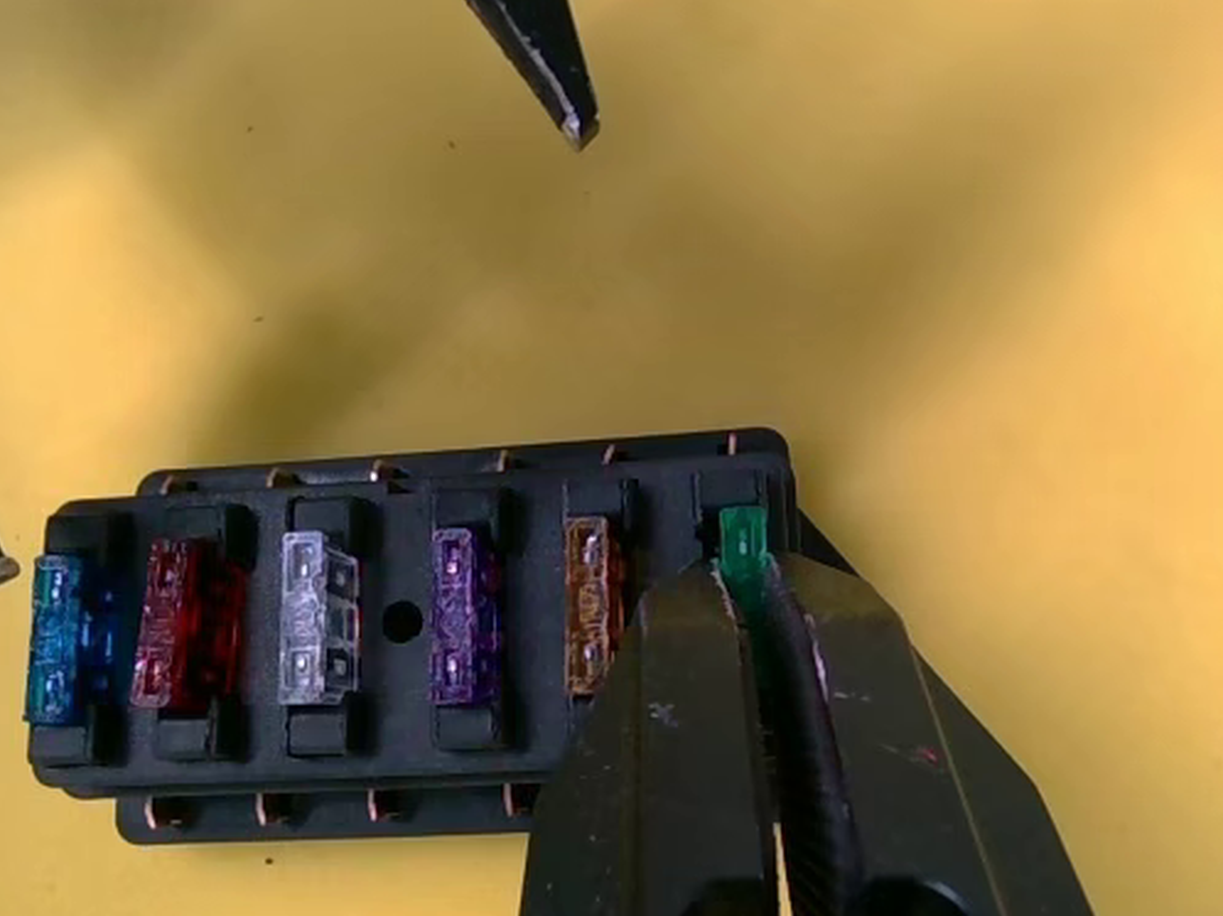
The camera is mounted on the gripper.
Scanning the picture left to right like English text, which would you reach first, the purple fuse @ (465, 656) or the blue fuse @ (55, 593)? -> The blue fuse.
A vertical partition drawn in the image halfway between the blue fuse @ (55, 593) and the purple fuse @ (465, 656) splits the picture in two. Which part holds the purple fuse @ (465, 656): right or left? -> Right.
